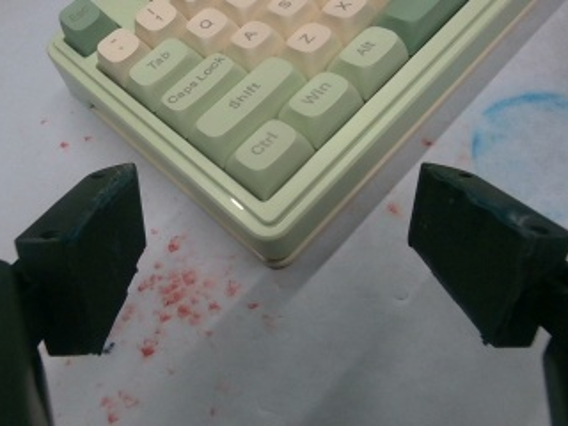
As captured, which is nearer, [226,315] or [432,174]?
[432,174]

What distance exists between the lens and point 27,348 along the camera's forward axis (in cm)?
5.3

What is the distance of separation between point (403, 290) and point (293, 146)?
0.054 metres

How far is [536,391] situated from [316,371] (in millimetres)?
55

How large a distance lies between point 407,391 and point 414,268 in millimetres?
35

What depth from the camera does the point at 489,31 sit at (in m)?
0.138

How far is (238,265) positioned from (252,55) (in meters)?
0.073

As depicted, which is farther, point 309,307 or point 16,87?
point 16,87

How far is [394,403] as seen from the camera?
0.103 metres

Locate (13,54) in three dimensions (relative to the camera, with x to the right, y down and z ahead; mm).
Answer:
(-158, -93, 212)

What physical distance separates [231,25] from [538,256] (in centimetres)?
12.3

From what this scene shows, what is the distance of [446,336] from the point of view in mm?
109

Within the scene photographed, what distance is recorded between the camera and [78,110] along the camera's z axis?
0.179m

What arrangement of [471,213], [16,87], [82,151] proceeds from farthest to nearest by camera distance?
[16,87]
[82,151]
[471,213]

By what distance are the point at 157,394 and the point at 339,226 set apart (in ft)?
0.256

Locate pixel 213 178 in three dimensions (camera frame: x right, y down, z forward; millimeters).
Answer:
(-22, -11, 118)

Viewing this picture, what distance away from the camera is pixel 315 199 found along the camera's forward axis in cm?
11.3

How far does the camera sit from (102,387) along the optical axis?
0.383 ft

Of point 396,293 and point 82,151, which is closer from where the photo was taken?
point 396,293

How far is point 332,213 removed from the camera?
0.127 metres

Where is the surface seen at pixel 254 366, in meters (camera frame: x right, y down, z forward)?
(-0.009, 0.046, 0.113)

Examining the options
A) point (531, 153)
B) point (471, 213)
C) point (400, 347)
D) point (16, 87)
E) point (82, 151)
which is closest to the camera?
point (471, 213)

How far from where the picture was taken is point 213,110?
0.122 metres
